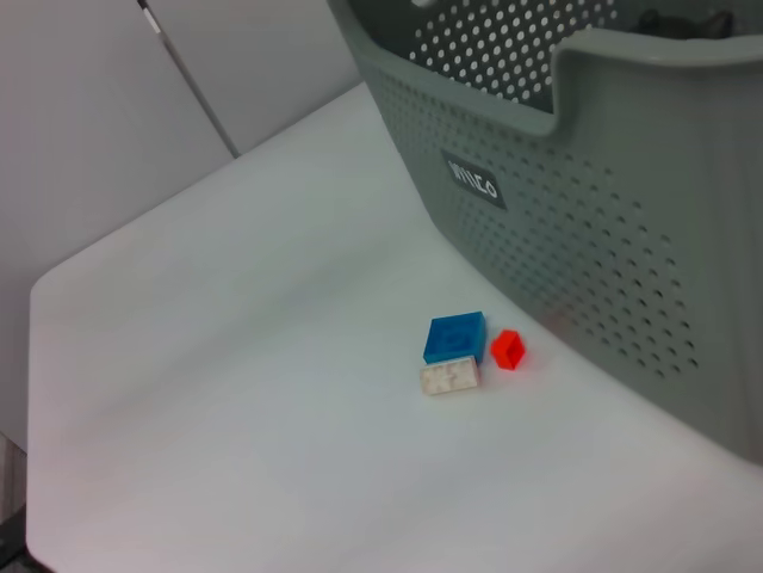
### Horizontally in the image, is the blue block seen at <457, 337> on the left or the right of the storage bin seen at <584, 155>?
Left

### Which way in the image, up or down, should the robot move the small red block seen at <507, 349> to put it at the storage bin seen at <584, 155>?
Up

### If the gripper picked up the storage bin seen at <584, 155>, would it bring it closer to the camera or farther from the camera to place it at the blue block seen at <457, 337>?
Farther

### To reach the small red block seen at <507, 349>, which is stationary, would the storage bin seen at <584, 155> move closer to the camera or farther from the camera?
Farther

